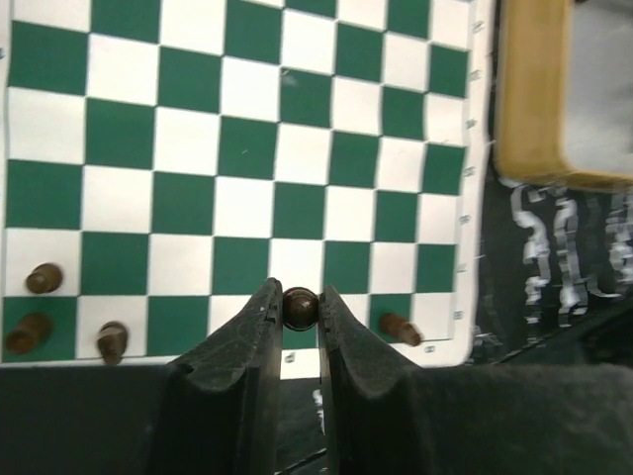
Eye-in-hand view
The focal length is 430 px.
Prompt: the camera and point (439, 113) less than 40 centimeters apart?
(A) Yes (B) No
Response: A

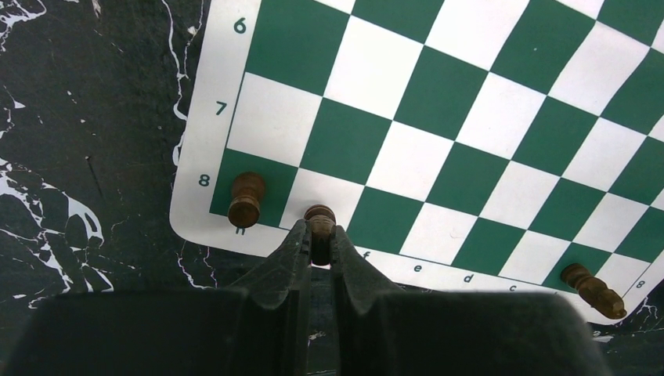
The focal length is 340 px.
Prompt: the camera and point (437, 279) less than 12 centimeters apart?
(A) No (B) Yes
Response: A

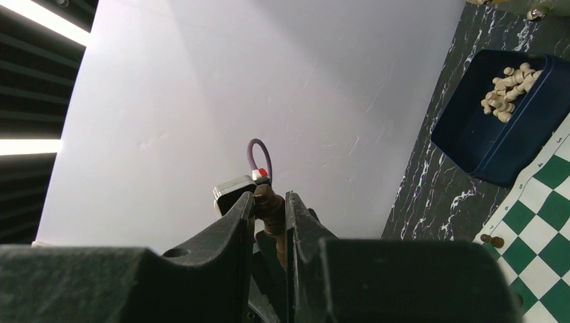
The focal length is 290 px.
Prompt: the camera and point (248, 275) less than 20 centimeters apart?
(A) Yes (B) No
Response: A

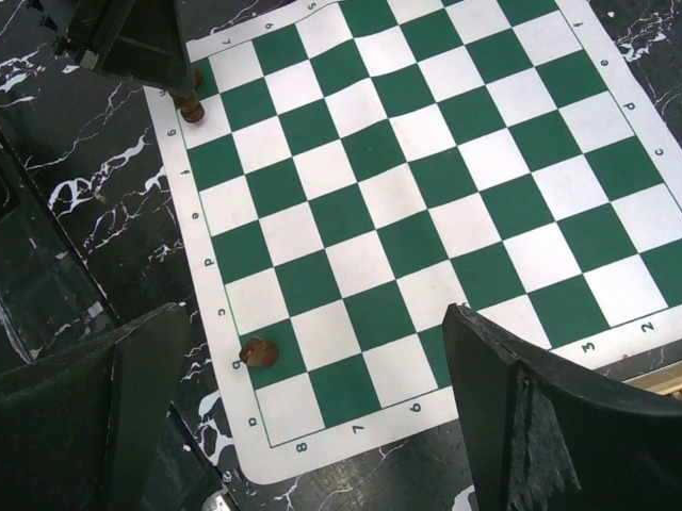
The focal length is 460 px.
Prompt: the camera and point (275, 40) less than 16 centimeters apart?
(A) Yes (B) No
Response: B

